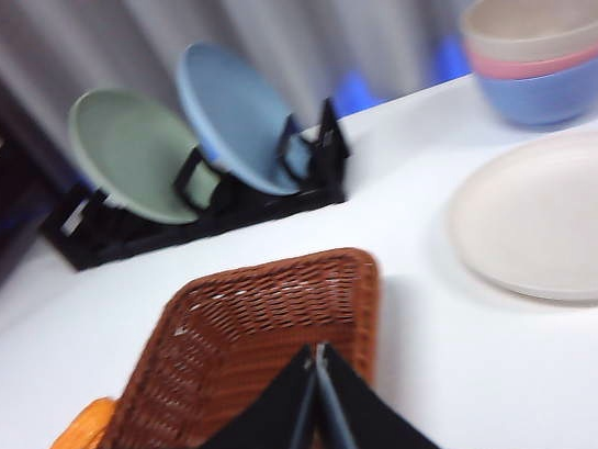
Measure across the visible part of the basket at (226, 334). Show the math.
Physical size ~ 20.9 cm
Edge pixels: (126, 389), (378, 294)
Size in the image = sqrt((378 - 126)**2 + (389 - 294)**2) = 269 px
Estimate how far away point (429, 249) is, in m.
0.469
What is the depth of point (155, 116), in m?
0.682
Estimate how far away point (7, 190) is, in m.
0.802
